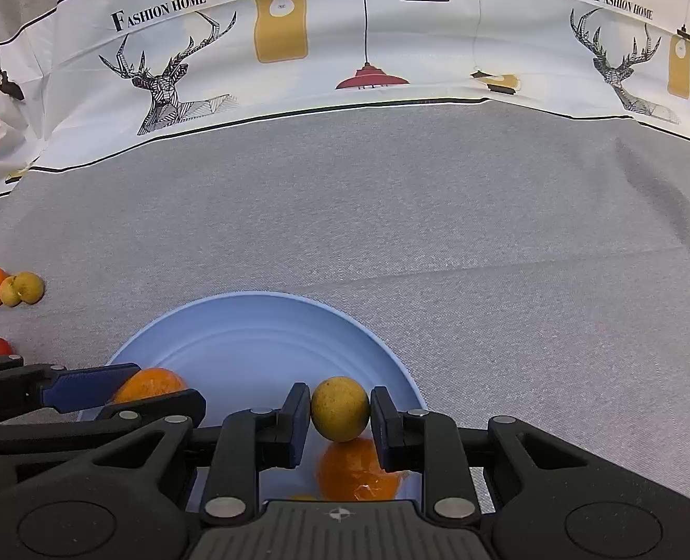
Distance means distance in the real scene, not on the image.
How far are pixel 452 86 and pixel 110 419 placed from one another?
16.92 inches

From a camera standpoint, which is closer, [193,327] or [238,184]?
[193,327]

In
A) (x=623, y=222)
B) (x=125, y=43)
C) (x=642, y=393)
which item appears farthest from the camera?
(x=125, y=43)

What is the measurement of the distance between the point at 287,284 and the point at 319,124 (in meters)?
0.184

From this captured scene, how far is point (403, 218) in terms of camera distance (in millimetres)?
283

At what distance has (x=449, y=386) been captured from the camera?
208 mm

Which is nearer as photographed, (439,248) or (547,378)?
(547,378)

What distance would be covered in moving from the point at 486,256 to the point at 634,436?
159 mm

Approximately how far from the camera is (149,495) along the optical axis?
5.3 cm

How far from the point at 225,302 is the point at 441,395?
0.135m

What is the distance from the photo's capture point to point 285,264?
0.266 m

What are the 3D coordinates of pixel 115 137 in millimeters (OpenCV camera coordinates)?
(-280, -181, 397)

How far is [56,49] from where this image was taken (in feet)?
1.162

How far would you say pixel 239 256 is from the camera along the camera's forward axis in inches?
10.78

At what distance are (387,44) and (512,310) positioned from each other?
35.2 cm

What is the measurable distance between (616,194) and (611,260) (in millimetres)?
83

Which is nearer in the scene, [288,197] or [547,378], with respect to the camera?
[547,378]

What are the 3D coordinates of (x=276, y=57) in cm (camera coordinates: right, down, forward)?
(-8.1, -26.8, 40.8)

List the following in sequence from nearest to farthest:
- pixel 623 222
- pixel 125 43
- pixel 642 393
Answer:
1. pixel 642 393
2. pixel 623 222
3. pixel 125 43

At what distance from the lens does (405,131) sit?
13.48 inches

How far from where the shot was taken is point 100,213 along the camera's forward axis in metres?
0.314

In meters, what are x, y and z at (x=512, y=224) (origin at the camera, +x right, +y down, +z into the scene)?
(0.127, -0.043, 0.274)

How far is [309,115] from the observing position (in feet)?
1.207
